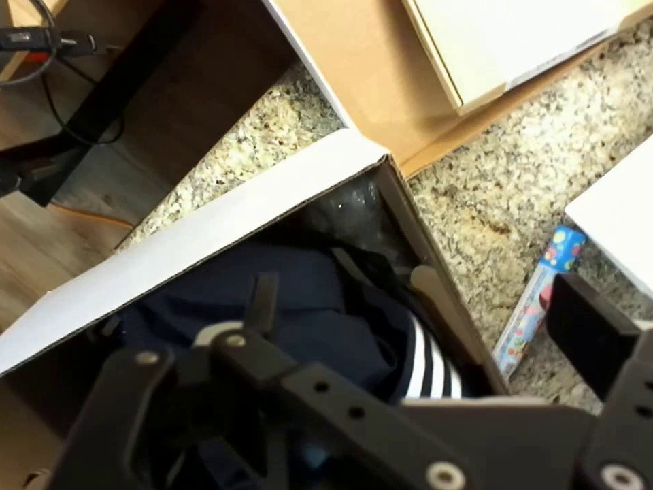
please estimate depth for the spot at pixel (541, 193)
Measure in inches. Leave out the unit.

23.2

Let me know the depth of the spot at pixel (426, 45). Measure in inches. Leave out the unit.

19.3

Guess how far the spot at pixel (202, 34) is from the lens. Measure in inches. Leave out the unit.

48.7

